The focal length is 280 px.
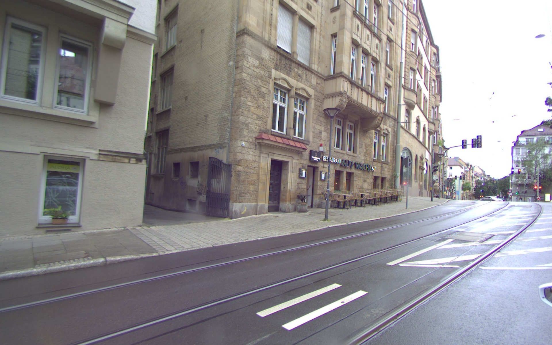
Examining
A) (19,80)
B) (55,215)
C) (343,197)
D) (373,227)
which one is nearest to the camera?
(55,215)

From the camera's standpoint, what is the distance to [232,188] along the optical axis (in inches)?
425

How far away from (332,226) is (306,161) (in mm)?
4894

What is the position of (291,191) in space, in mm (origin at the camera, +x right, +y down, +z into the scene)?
(649, 783, 13233)

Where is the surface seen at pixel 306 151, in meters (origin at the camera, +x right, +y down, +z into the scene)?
(1.43, -1.10, 14.09)

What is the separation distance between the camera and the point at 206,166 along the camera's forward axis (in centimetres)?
1215

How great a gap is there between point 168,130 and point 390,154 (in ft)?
53.4

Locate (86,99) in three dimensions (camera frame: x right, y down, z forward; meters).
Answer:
(-5.30, -1.98, 7.81)

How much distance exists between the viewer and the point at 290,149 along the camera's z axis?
42.7 ft

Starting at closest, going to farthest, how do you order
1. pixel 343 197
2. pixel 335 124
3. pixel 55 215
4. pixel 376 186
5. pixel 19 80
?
pixel 55 215, pixel 19 80, pixel 343 197, pixel 335 124, pixel 376 186

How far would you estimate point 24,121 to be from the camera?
682cm

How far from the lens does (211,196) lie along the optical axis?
1159 centimetres

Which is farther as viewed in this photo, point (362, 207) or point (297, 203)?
point (362, 207)

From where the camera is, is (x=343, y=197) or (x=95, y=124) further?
(x=343, y=197)

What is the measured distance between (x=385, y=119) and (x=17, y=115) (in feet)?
67.4

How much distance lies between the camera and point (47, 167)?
7328 mm

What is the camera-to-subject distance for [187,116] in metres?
14.0

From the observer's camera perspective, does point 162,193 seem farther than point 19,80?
Yes

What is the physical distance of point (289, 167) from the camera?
13075 mm

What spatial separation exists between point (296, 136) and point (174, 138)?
6.47m

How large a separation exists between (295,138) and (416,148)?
821 inches

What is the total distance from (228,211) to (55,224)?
5188 mm

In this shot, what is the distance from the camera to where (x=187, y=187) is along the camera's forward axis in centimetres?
1329
